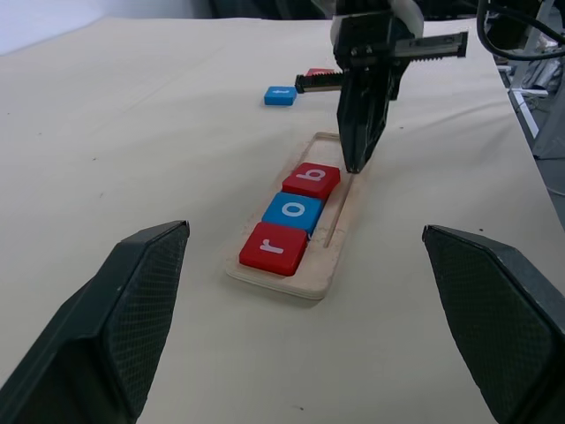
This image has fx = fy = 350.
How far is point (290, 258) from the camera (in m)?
0.170
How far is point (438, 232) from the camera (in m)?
0.094
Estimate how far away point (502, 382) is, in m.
0.067
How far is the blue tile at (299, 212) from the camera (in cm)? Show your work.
True size ≈ 2.9 cm
Endpoints: (270, 204), (318, 218)
Size in pixels = √((318 - 270)² + (218 - 204)²) = 50 px
Distance from the camera = focal length · true size / size in pixels = 350 · 2.9 / 50 = 20.3 cm
